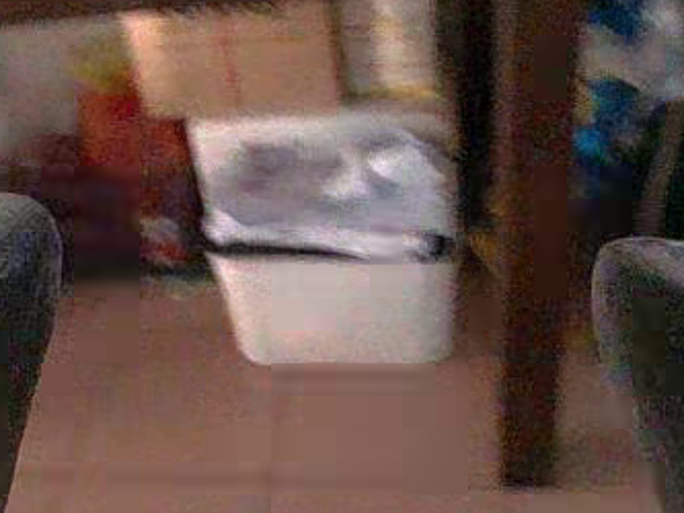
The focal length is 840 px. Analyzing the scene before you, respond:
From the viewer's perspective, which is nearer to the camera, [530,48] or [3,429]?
[3,429]

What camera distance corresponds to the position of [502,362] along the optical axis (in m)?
0.904

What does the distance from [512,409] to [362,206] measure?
306 millimetres

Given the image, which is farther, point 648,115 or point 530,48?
point 648,115

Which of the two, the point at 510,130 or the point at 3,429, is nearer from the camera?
the point at 3,429

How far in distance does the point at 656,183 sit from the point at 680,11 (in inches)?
9.89

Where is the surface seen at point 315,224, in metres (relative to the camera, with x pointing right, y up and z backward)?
(-0.033, 0.041, -1.039)

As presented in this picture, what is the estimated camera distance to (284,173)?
3.709 ft

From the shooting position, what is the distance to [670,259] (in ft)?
0.310

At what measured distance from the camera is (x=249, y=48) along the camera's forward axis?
1.166 meters

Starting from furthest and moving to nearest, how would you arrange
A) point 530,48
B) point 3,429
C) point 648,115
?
1. point 648,115
2. point 530,48
3. point 3,429

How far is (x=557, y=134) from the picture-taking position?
734 mm

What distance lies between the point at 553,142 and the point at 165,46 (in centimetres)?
64.8

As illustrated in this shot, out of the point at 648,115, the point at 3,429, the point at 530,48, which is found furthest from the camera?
the point at 648,115

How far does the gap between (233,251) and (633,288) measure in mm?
982

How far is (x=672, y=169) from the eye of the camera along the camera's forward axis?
1.090 meters

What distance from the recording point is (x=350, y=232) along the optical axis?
103.1 cm

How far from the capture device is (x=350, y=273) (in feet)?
3.534

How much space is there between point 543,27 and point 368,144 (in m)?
0.507

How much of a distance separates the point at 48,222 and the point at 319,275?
0.991m

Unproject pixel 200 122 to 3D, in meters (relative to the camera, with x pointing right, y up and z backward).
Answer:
(-0.213, 0.204, -1.230)

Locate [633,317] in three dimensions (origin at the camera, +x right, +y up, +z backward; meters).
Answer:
(0.033, -0.007, -0.098)

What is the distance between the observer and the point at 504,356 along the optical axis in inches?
35.41
